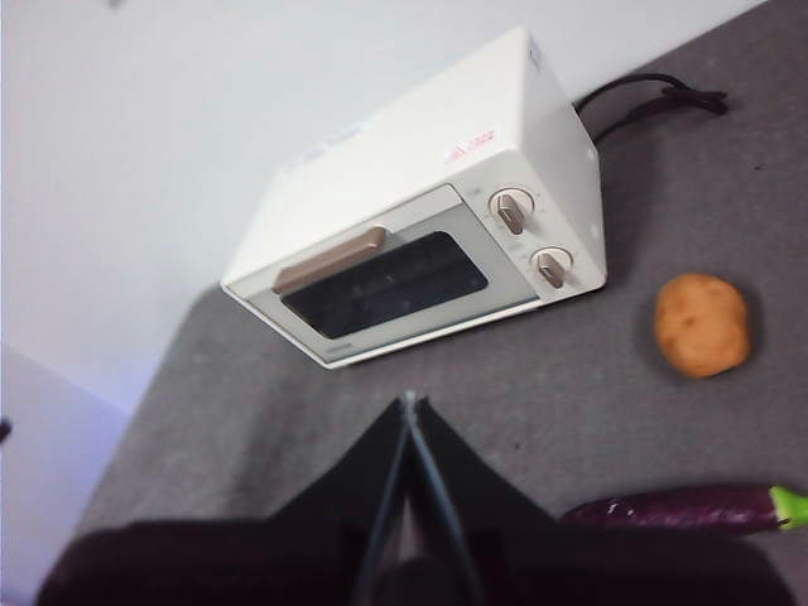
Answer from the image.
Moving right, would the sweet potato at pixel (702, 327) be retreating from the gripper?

Yes.

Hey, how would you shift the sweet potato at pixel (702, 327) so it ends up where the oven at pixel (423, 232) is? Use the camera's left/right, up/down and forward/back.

Left 20.3 cm, up 8.1 cm, forward 9.4 cm.

